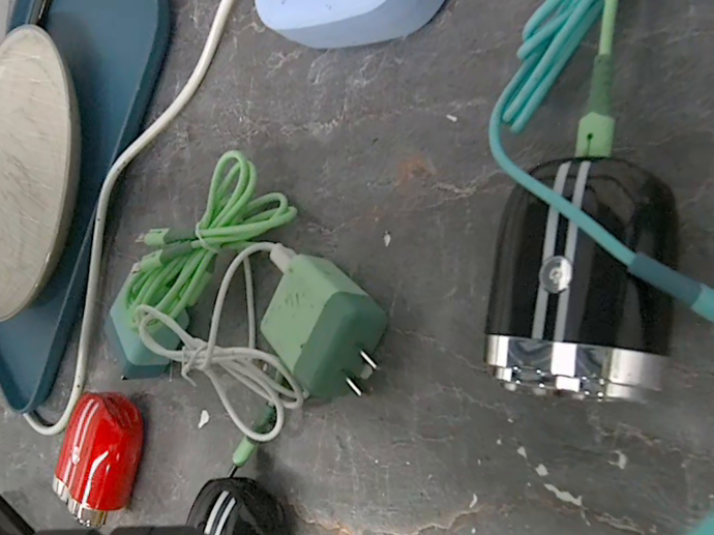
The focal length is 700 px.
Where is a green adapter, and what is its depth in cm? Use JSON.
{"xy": [324, 322], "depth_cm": 28.4}
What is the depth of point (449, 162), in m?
0.277
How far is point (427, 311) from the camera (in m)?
0.281
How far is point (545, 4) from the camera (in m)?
0.230
